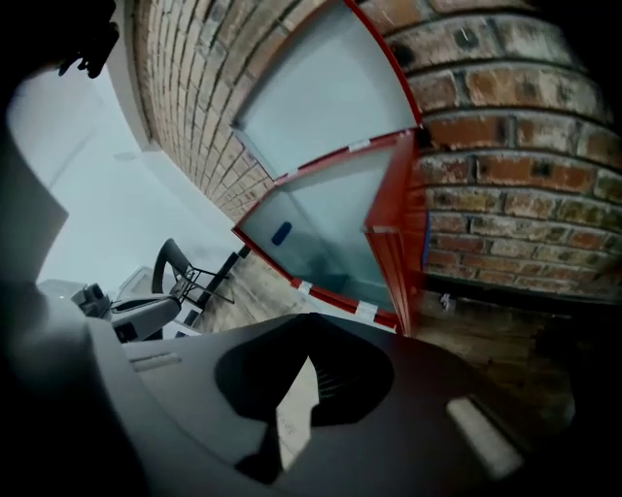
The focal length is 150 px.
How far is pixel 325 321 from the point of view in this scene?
0.298ft

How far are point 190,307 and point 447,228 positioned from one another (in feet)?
6.321

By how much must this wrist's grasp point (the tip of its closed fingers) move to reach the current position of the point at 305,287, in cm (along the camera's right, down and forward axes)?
(-1.0, 6.2, 25.2)

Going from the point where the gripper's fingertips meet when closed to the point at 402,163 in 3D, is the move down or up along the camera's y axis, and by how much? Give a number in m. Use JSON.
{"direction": "up", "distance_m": 0.120}

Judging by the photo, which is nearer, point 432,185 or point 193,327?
point 432,185

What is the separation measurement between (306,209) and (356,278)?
396 mm

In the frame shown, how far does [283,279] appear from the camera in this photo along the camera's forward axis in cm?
92.5

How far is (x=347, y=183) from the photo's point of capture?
27.2cm

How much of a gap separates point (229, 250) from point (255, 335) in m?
1.602

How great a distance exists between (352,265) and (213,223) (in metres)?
1.342

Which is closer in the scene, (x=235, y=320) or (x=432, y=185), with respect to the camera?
(x=432, y=185)

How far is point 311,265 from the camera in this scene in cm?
49.8

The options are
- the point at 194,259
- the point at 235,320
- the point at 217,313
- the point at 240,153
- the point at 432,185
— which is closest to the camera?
the point at 432,185

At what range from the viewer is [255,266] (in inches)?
48.35

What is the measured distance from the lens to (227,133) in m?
0.353

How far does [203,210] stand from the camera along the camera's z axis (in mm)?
1165

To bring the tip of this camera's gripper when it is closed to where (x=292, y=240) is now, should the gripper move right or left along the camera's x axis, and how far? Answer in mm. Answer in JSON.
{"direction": "left", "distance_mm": 53}

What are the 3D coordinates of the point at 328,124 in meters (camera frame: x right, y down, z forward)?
(0.028, -0.194, 0.203)

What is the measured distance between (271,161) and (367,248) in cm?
35.0

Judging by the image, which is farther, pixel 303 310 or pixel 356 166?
pixel 303 310

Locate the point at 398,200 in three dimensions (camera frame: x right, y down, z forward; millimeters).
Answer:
(52, -25, 79)

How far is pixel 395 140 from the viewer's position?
15.2 centimetres

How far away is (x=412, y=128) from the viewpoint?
13.7cm

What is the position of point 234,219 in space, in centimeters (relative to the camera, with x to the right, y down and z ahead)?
(-69.3, -20.0, 121.4)

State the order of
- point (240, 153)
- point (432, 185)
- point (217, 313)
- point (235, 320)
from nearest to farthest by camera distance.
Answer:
point (432, 185) → point (240, 153) → point (235, 320) → point (217, 313)

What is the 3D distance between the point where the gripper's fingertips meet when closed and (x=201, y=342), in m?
0.073

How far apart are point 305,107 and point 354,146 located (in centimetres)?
11.2
